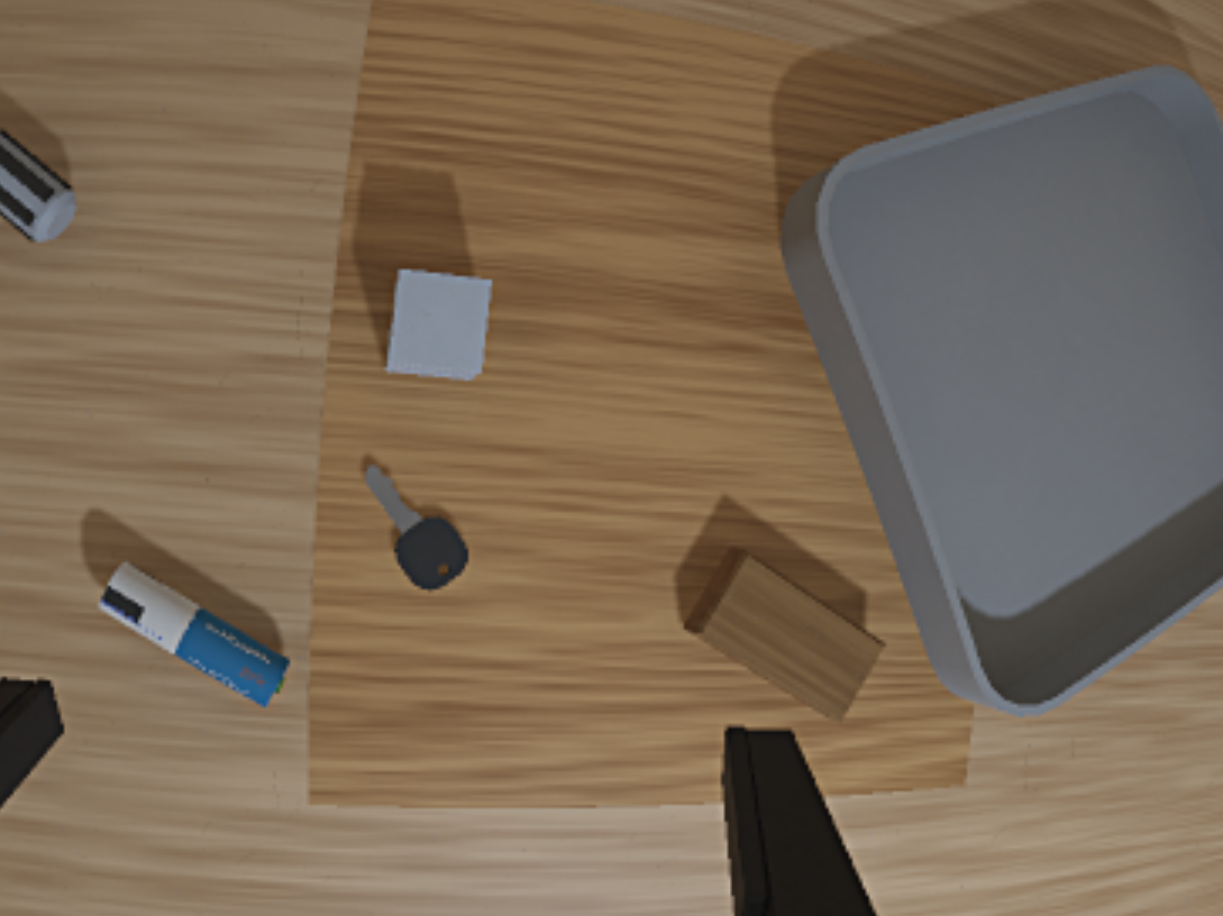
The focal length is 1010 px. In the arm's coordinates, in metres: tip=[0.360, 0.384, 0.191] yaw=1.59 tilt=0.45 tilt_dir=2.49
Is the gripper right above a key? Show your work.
Key: at (419, 540)
Going straight down, the gripper lands at: (351, 562)
Error right in the picture ≈ 0.023 m
Error up in the picture ≈ 0.008 m
Picture right, in the arm's axes = (cos(yaw), sin(yaw)) = (cos(1.59), sin(1.59)) = (-0.019, 1.000)
Picture up, in the arm's axes = (-sin(yaw), cos(yaw)) = (-1.000, -0.019)
Move = error right · picture right + error up · picture up = 0.023 · (-0.019, 1.000) + 0.008 · (-1.000, -0.019) = (-0.008, 0.023) m
Target = tip + move = (0.360, 0.384) + (-0.008, 0.023) = (0.352, 0.407) m
Length of the move = √((-0.008)² + 0.023²) = 0.024 m
Lined up (within 0.02 m)? 0.024 ≥ 0.02, so no
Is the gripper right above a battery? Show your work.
Battery: at (193, 634)
Going straight down, the gripper lands at: (351, 562)
Error right in the picture ≈ -0.051 m
Error up in the picture ≈ -0.023 m
Picture right, in the arm's axes = (cos(yaw), sin(yaw)) = (cos(1.59), sin(1.59)) = (-0.019, 1.000)
Picture up, in the arm's axes = (-sin(yaw), cos(yaw)) = (-1.000, -0.019)
Move = error right · picture right + error up · picture up = -0.051 · (-0.019, 1.000) + (-0.023) · (-1.000, -0.019) = (0.024, -0.051) m
Target = tip + move = (0.360, 0.384) + (0.024, -0.051) = (0.384, 0.333) m
Length of the move = √(0.024² + (-0.051)²) = 0.056 m
Lined up (within 0.02 m)? 0.056 ≥ 0.02, so no
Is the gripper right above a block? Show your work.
Block: at (439, 324)
Going straight down, the gripper lands at: (351, 562)
Error right in the picture ≈ 0.025 m
Error up in the picture ≈ 0.078 m
Picture right, in the arm's axes = (cos(yaw), sin(yaw)) = (cos(1.59), sin(1.59)) = (-0.019, 1.000)
Picture up, in the arm's axes = (-sin(yaw), cos(yaw)) = (-1.000, -0.019)
Move = error right · picture right + error up · picture up = 0.025 · (-0.019, 1.000) + 0.078 · (-1.000, -0.019) = (-0.078, 0.024) m
Target = tip + move = (0.360, 0.384) + (-0.078, 0.024) = (0.282, 0.408) m
Length of the move = √((-0.078)² + 0.024²) = 0.082 m
Lined up (within 0.02 m)? 0.082 ≥ 0.02, so no
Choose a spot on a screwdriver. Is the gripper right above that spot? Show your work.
Screwdriver: at (1, 170)
Going straight down, the gripper lands at: (351, 562)
Error right in the picture ≈ -0.127 m
Error up in the picture ≈ 0.126 m
Picture right, in the arm's axes = (cos(yaw), sin(yaw)) = (cos(1.59), sin(1.59)) = (-0.019, 1.000)
Picture up, in the arm's axes = (-sin(yaw), cos(yaw)) = (-1.000, -0.019)
Move = error right · picture right + error up · picture up = -0.127 · (-0.019, 1.000) + 0.126 · (-1.000, -0.019) = (-0.124, -0.129) m
Target = tip + move = (0.360, 0.384) + (-0.124, -0.129) = (0.236, 0.255) m
Length of the move = √((-0.124)² + (-0.129)²) = 0.179 m
Lined up (within 0.02 m)? 0.179 ≥ 0.02, so no
